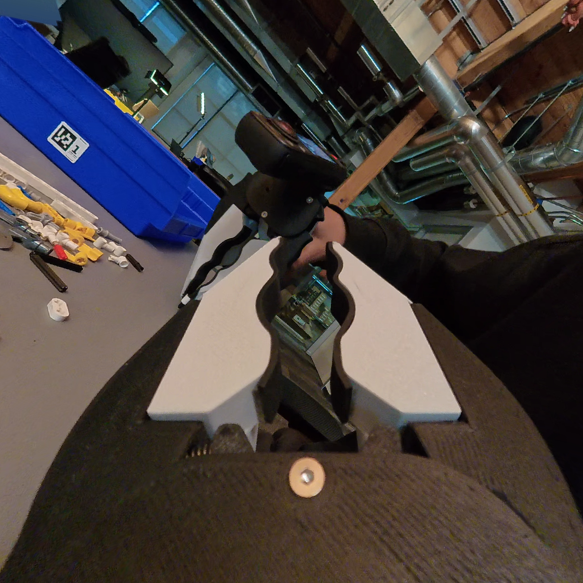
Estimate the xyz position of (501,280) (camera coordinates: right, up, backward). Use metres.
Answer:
(0.229, 0.014, -0.310)

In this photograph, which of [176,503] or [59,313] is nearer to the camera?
[176,503]

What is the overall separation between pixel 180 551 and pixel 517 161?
314.2 centimetres

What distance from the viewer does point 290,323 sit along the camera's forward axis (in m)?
4.71

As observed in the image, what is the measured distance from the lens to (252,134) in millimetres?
183

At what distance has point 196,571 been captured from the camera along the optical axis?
4.4 cm

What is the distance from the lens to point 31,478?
0.11 meters

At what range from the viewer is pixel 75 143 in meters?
0.36

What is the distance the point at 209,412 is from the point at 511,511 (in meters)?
0.06

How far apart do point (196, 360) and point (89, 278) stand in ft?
0.65

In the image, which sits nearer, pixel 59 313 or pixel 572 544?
pixel 572 544

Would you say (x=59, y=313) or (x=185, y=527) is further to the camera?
(x=59, y=313)

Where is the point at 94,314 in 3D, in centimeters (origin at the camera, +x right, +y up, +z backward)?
(-12.4, -1.3, -20.2)

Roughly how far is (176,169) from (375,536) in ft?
1.28

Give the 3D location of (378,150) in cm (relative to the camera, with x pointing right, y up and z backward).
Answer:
(86.9, 140.9, -281.6)

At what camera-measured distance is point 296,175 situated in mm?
206

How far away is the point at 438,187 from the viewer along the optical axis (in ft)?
10.90

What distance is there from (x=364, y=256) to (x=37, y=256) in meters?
0.28

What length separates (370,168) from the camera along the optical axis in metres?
2.83

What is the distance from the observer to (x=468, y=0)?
2276mm

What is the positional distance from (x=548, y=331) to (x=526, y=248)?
116mm
